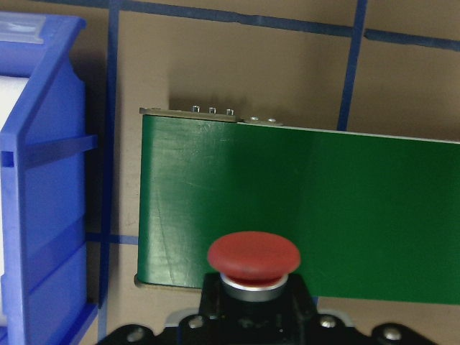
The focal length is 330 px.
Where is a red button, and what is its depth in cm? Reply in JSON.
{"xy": [254, 258], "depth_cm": 14.4}
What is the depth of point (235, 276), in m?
0.140
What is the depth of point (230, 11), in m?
0.324
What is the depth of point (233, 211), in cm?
29.3
